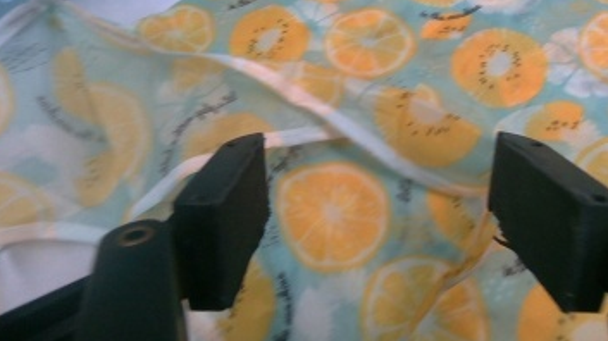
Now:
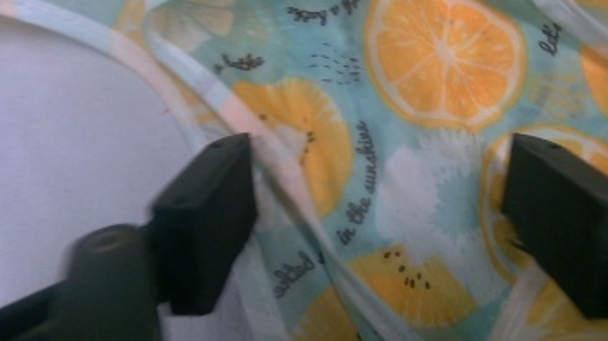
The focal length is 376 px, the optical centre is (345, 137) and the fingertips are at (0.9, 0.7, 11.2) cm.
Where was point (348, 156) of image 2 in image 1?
[271, 301]
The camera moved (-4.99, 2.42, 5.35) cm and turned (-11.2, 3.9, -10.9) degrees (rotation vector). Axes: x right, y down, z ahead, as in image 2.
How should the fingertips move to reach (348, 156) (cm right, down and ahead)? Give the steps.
Same point in image 1: (271, 301)
Lens distortion: small
Corrected for the turn = (271, 301) rotated by (11.2, -3.9, 10.9) degrees = (227, 204)
Disparity in x = 227 − 348 = -121 px
Pixels from centre = 227 − 345 = -118 px
Depth = (focal length × move right − pixels from centre × move ahead) / disparity = (376 × (-4.99) − (-118) × 5.35) / (-121) = (-1876.24 − (-631.3)) / (-121) = -1244.94 / (-121) = 10.3 cm
Right of the camera = (x − centre x) × depth / focal length = (348 − 345) × 10.3 / 376 = 0.1 cm
Down from the camera = (y − centre y) × depth / focal length = (156 − 137) × 10.3 / 376 = 0.5 cm
From the fingertips = (right, down, depth) − fingertips = (0.1, 0.5, 10.3) − (0.9, 0.7, 11.2) = (-0.8, -0.2, -0.9) cm
Would closing now pinch that exact spot? yes
